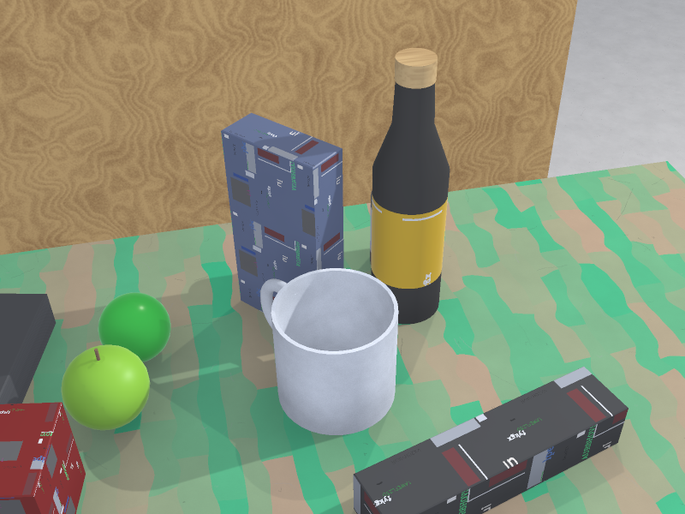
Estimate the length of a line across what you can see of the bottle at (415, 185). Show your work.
Actual size ≈ 5.8 cm
Edge pixels: (373, 184), (448, 186)
Size in the image = √((448 − 373)² + (186 − 184)²) = 75 px
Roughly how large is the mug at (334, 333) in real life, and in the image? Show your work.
Actual size ≈ 12.5 cm
Edge pixels: (322, 269), (353, 433)
Size in the image = √((353 − 322)² + (433 − 269)²) = 167 px
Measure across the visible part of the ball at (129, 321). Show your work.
Actual size ≈ 5.5 cm
Edge pixels: (103, 310), (168, 338)
Size in the image = √((168 − 103)² + (338 − 310)²) = 71 px
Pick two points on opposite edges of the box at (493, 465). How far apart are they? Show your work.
Actual size ≈ 5.9 cm
Edge pixels: (472, 419), (509, 499)
Size in the image = √((509 − 472)² + (499 − 419)²) = 88 px
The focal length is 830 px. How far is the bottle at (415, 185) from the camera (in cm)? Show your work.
Distance from the camera = focal length × actual size ÷ size in the image = 830 × 5.8 ÷ 75 = 64.2 cm
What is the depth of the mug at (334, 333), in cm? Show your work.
Distance from the camera = focal length × actual size ÷ size in the image = 830 × 12.5 ÷ 167 = 62.1 cm
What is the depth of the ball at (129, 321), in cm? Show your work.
Distance from the camera = focal length × actual size ÷ size in the image = 830 × 5.5 ÷ 71 = 64.3 cm
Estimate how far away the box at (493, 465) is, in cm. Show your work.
Distance from the camera = focal length × actual size ÷ size in the image = 830 × 5.9 ÷ 88 = 55.6 cm
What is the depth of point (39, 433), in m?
0.525
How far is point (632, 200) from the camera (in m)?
0.850
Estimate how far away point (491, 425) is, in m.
0.575
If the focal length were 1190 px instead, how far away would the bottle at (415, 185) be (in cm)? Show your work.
Distance from the camera = focal length × actual size ÷ size in the image = 1190 × 5.8 ÷ 75 = 92.0 cm
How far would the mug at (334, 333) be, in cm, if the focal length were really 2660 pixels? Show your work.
Distance from the camera = focal length × actual size ÷ size in the image = 2660 × 12.5 ÷ 167 = 199.1 cm
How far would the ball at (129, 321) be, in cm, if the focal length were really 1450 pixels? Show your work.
Distance from the camera = focal length × actual size ÷ size in the image = 1450 × 5.5 ÷ 71 = 112.3 cm
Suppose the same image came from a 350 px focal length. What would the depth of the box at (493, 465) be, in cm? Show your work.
Distance from the camera = focal length × actual size ÷ size in the image = 350 × 5.9 ÷ 88 = 23.5 cm
